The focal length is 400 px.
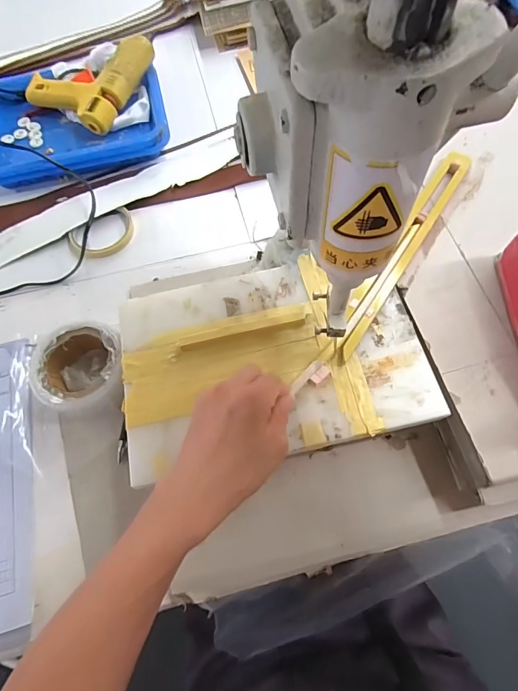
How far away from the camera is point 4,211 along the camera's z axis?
0.580m

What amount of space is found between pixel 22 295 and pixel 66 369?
0.141m

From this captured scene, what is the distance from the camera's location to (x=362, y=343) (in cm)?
39.9

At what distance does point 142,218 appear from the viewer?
0.553 metres

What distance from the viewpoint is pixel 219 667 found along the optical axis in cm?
48.2

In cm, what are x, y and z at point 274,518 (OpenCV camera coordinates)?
(1.5, 17.1, 39.0)

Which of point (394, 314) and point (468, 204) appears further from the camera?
point (468, 204)

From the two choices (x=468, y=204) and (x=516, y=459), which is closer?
(x=516, y=459)

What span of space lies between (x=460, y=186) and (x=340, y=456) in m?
0.345

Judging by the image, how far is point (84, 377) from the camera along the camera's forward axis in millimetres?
438

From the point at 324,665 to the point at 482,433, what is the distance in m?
0.329

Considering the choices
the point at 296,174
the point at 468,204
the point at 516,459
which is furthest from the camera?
the point at 468,204

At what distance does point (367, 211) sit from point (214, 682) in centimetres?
55.6

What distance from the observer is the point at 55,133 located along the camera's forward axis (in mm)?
603

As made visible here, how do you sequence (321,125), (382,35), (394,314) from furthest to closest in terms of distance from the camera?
(394,314)
(321,125)
(382,35)

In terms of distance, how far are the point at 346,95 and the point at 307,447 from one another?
279mm

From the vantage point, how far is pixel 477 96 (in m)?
0.227

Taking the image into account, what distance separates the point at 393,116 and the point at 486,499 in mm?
337

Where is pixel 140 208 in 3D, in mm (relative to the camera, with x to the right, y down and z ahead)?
(-166, -193, 557)

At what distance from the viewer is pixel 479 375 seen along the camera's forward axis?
37.9 cm

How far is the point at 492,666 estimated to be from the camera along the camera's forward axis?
743 millimetres

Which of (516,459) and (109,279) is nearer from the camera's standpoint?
(516,459)

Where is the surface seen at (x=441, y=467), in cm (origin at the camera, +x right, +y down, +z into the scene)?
(18.5, 12.4, 40.1)
